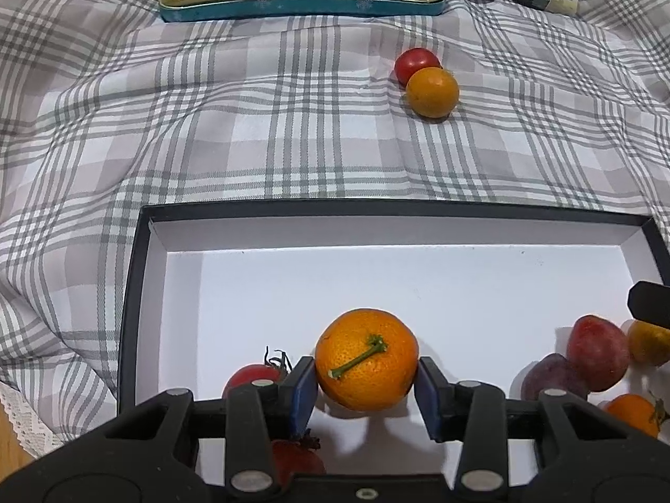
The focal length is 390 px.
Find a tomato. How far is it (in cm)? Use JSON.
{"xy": [410, 62], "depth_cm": 27.3}
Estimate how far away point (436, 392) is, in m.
0.110
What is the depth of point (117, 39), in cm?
27.6
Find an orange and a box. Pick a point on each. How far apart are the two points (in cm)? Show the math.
Orange: at (366, 353), depth ≈ 13.9 cm
Box: at (492, 286), depth ≈ 23.0 cm
Offset across the image ≈ 7.8 cm
Depth offset = 23.0 − 13.9 = 9.1 cm
Distance = √(offset across the image² + depth offset²) = √(7.8² + 9.1²) = 12.0 cm
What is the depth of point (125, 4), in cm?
26.3
